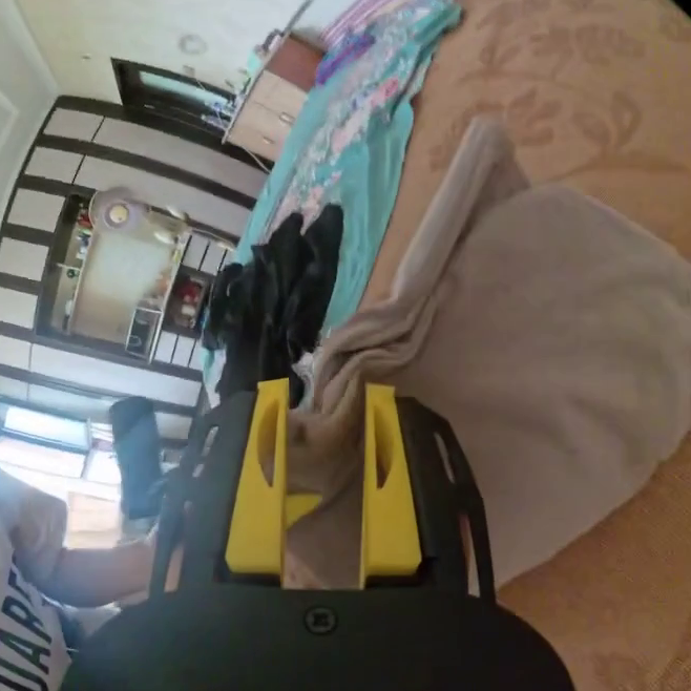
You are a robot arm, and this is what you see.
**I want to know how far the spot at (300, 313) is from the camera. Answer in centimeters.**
The depth is 66.0 centimeters.

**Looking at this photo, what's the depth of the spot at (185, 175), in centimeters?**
Roughly 327.4 centimeters.

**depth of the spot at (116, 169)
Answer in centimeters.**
I'd say 279.2 centimeters.

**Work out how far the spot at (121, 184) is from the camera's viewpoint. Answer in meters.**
The depth is 2.882 meters.

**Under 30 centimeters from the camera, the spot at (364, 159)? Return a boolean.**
false

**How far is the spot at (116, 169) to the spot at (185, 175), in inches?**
About 37.7 inches, straight-line.

